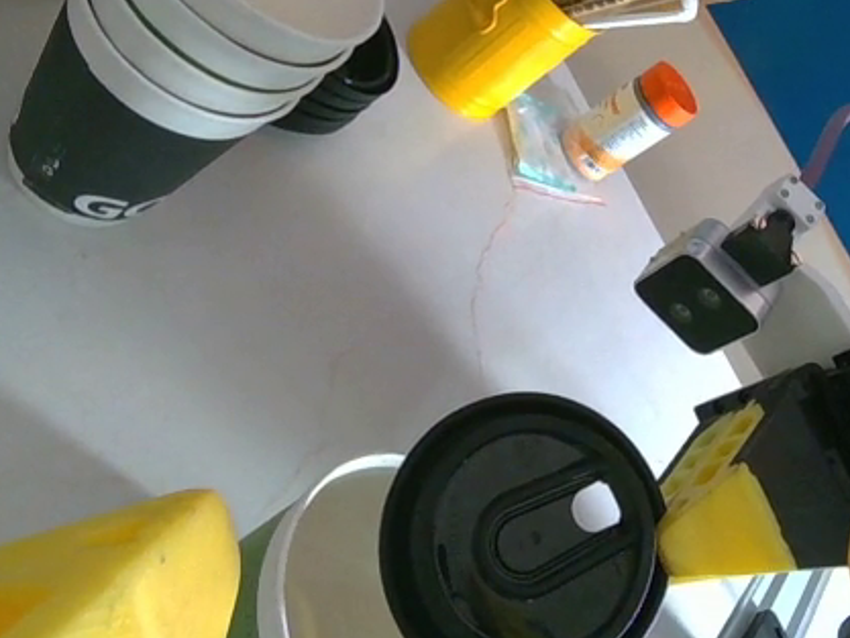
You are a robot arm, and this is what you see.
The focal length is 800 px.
Suppose the cup gets bumped leftward in the photo. Does that move it toward the centre?
No
Reading this image like a line of English text, which would you reach first, the black lid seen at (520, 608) or the cup?
The cup
With y measured downward from the top of the image, whose center has the higher y number, the black lid or the cup?
The black lid
If y grows downward from the top of the photo, does the cup have a smaller y than the black lid?
Yes
